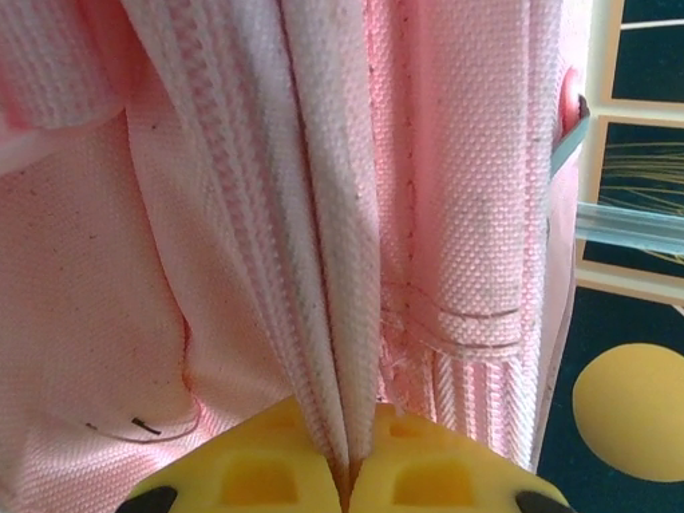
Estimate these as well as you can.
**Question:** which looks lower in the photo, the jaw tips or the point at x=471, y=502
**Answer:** The point at x=471, y=502

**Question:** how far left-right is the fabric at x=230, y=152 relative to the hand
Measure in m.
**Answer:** Left by 0.013 m

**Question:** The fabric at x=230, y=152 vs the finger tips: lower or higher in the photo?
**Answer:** Higher

